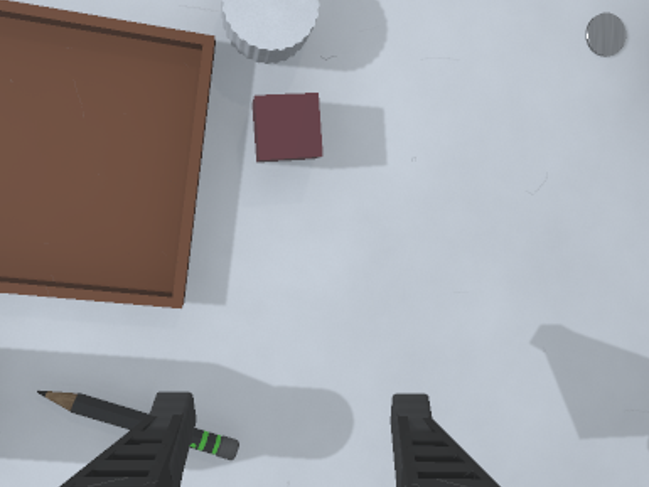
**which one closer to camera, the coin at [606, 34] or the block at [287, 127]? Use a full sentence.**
Of the coin at [606, 34] and the block at [287, 127], the camera is closer to the block.

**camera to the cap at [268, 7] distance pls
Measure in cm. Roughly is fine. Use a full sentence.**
The z-distance from the camera to the cap at [268, 7] is 23 cm.

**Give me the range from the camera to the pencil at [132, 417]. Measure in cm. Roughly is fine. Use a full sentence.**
Relative to the camera, the pencil at [132, 417] sits at a depth of 26 cm.

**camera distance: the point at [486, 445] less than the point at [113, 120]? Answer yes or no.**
No

